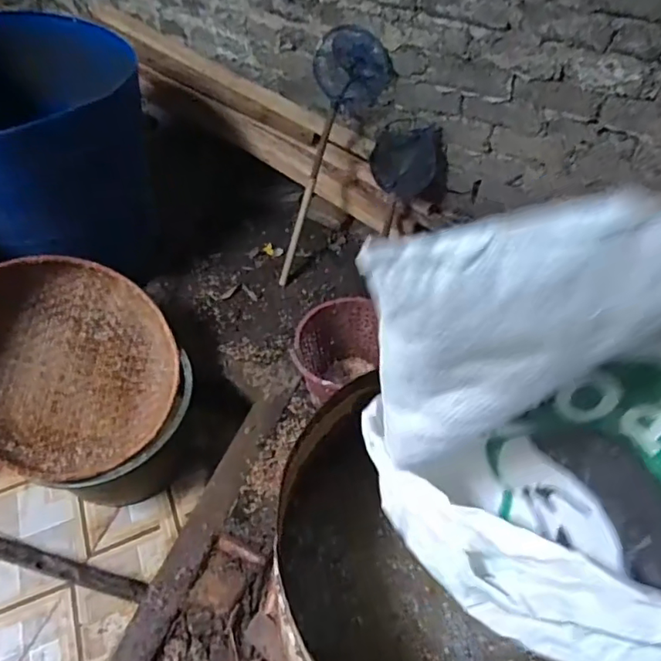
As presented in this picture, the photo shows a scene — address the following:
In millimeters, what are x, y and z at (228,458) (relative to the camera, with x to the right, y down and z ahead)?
(-280, 350, 1481)

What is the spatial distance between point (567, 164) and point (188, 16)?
1.288m

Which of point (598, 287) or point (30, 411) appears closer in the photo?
point (598, 287)

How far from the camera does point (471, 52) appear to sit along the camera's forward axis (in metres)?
1.442

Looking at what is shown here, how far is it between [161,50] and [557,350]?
73.42 inches

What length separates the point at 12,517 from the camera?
1.522 metres

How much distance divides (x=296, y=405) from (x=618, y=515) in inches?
41.97

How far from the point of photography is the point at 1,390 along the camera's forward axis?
129.5 centimetres

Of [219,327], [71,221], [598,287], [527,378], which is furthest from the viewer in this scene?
[219,327]

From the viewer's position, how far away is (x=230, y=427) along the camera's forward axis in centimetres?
176.7

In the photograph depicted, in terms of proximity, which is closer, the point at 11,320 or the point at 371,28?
the point at 11,320

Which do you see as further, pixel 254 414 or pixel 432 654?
pixel 254 414

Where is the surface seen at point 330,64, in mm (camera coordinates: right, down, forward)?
(1, -802, 1630)

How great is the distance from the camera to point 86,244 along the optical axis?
4.887ft

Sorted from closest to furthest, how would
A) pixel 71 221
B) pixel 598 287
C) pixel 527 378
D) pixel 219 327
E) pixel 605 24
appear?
pixel 598 287, pixel 527 378, pixel 605 24, pixel 71 221, pixel 219 327

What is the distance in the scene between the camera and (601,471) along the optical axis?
0.564 m

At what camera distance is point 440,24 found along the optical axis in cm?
142.1

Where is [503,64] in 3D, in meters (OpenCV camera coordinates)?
(0.458, -0.703, 1.428)

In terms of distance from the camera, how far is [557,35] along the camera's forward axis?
1.322m

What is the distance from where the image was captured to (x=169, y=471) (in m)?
1.582

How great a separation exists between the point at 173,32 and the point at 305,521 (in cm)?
169.0

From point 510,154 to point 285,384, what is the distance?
3.143 ft

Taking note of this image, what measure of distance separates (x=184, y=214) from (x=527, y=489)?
1965mm
